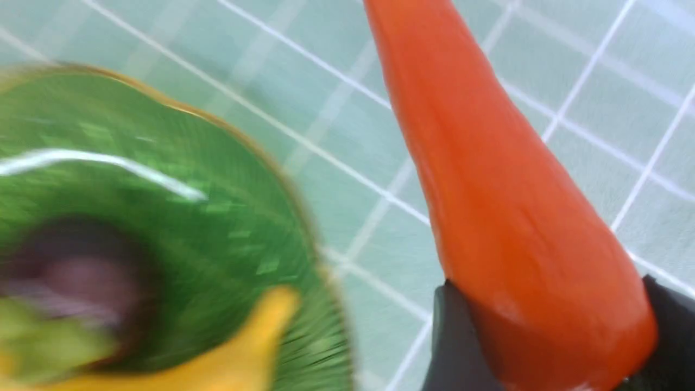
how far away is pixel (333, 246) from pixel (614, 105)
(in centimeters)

17.9 centimeters

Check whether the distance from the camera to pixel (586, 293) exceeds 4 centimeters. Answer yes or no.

yes

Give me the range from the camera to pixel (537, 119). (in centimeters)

28.2 centimeters

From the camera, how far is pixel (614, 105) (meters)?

0.282 meters

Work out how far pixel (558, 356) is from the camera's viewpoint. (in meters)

0.099 meters

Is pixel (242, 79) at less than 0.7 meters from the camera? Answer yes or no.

yes

